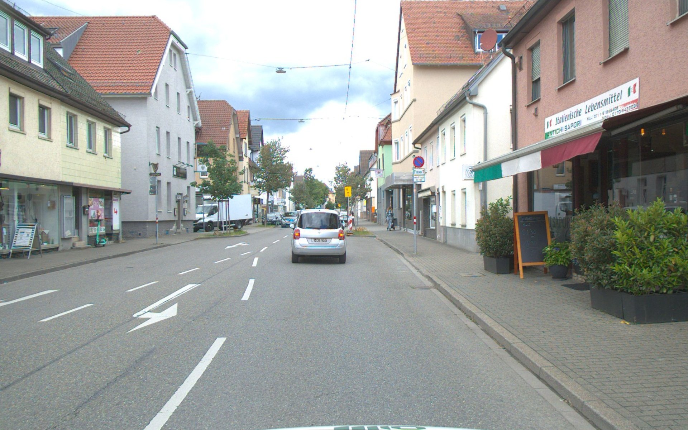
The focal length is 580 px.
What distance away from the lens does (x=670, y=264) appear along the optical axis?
7.25 meters

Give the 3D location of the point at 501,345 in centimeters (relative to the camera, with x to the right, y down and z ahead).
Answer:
(177, 149, 676)

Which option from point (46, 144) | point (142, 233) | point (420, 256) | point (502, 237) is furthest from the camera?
point (142, 233)

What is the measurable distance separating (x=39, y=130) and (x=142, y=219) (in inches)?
469

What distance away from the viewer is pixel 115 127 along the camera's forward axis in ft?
95.2

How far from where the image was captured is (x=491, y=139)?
19655 mm

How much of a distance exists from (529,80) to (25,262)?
1559 cm

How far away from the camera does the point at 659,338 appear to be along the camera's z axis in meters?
6.37

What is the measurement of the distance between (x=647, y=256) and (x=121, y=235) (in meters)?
27.0

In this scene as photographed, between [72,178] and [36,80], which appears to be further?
[72,178]

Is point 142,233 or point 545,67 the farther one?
point 142,233

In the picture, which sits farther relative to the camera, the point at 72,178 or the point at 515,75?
the point at 72,178

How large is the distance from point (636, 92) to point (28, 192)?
2172cm

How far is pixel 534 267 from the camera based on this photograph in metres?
14.1

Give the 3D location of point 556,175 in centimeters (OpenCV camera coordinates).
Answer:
(537, -89, 1501)

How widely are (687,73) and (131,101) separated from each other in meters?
31.3

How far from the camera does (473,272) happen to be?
45.5ft

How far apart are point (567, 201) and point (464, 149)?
29.9ft

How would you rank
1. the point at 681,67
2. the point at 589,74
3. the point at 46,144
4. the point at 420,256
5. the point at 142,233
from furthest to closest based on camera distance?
the point at 142,233 → the point at 46,144 → the point at 420,256 → the point at 589,74 → the point at 681,67

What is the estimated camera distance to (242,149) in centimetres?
6538

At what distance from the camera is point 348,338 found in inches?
279

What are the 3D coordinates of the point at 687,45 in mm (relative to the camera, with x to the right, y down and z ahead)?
(4618, -2162, 7906)

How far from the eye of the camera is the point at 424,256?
19.2m
